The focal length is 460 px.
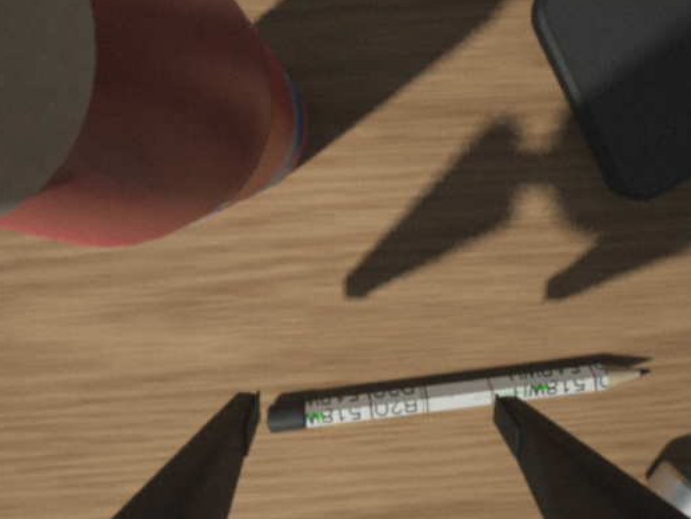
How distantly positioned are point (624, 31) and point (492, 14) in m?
0.04

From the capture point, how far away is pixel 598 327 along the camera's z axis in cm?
16.6

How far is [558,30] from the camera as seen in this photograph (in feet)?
0.45

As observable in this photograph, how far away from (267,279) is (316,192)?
0.114 feet

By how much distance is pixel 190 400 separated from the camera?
0.561ft

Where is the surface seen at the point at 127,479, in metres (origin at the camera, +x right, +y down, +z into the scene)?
(-0.082, 0.083, 0.178)

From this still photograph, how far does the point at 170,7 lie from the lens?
0.146 ft

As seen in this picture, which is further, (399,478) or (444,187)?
(399,478)

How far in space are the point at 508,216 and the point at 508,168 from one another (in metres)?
0.02

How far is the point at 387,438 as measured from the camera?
175 millimetres

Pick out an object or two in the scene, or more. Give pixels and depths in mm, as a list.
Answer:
- pencil (444, 396): 162 mm
- bottle (147, 98): 42 mm

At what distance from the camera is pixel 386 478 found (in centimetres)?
17.9

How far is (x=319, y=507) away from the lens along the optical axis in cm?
18.2

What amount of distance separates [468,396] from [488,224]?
61 millimetres

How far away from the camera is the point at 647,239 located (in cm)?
15.9

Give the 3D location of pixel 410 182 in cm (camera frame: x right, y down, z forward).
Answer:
(2.2, -2.6, 15.4)
